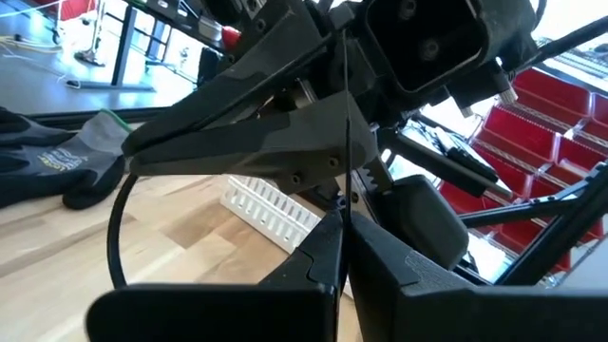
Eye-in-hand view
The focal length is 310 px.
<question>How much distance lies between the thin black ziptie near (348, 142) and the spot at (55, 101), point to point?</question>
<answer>323.6 centimetres</answer>
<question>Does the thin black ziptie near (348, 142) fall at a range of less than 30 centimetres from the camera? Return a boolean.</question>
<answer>true</answer>
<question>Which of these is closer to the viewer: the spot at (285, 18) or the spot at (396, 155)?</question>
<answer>the spot at (285, 18)</answer>
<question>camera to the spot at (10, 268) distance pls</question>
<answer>25.5 centimetres</answer>
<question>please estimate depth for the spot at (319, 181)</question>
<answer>14.0 centimetres</answer>
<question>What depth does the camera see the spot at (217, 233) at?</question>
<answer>41.2 centimetres</answer>
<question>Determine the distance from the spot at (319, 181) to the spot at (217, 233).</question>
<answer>31.0 centimetres</answer>
